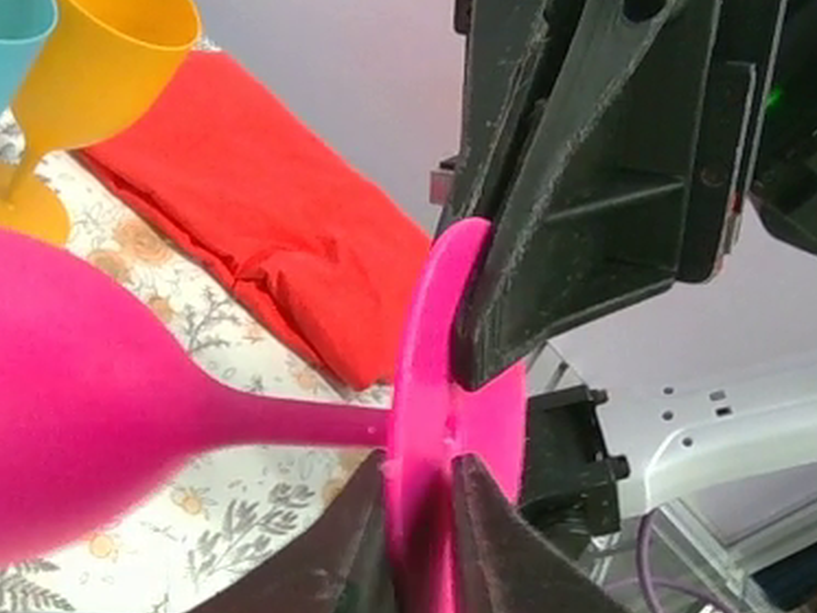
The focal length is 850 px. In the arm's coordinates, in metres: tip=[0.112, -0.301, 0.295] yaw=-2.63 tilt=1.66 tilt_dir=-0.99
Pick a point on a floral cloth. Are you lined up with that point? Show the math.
Floral cloth: pixel (237, 504)
Where the gripper would land if lowered vertically: (412, 474)
Gap right in the image ≈ 0.092 m, after correcting for the viewing angle (in raw pixels, the point is left of the landing spot)
Gap up in the image ≈ 0.201 m, after correcting for the viewing angle (in raw pixels, the point is below the landing spot)
Image right, in the arm's axes = (cos(yaw), sin(yaw)) = (cos(-2.63), sin(-2.63)) = (-0.872, -0.490)
Image up, in the arm's axes = (-sin(yaw), cos(yaw)) = (0.490, -0.872)
Move = gap right * image right + gap up * image up = 0.092 * (-0.872, -0.490) + 0.201 * (0.490, -0.872) = (0.018, -0.220) m
Target = tip + move = (0.112, -0.301) + (0.018, -0.220) = (0.130, -0.521) m
Length of the move = sqrt(0.018^2 + (-0.220)^2) = 0.221 m
Lined up (within 0.02 m)? 0.221 >= 0.02, so no
